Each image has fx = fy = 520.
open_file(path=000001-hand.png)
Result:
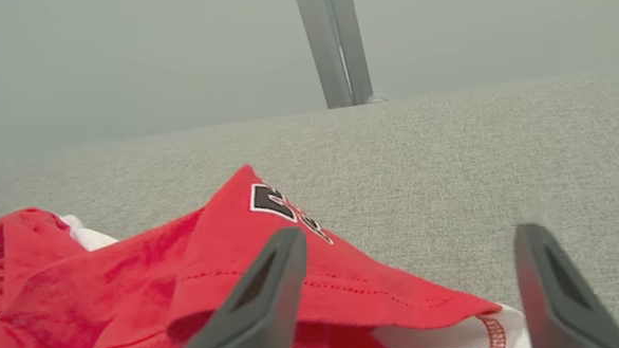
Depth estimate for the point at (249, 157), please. Roughly 0.396 m
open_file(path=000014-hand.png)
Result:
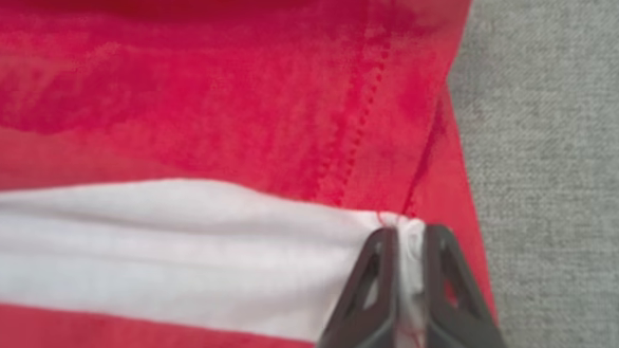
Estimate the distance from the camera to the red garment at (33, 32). Roughly 0.122 m
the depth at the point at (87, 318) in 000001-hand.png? Roughly 0.208 m
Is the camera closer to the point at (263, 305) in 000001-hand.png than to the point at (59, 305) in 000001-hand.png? Yes
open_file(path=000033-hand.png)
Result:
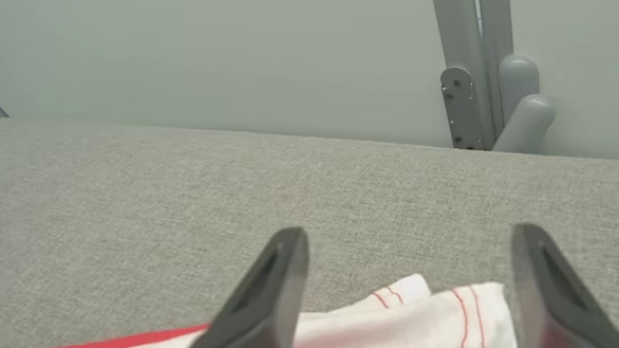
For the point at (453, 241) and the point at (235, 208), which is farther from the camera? The point at (235, 208)
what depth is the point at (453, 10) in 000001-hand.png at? Roughly 0.683 m
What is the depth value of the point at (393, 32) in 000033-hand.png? Roughly 0.543 m
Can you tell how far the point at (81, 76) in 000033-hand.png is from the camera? Roughly 0.897 m
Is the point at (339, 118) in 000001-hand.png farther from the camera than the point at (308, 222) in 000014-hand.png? Yes
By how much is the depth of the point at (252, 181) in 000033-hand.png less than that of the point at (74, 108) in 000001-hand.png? 0.592 m
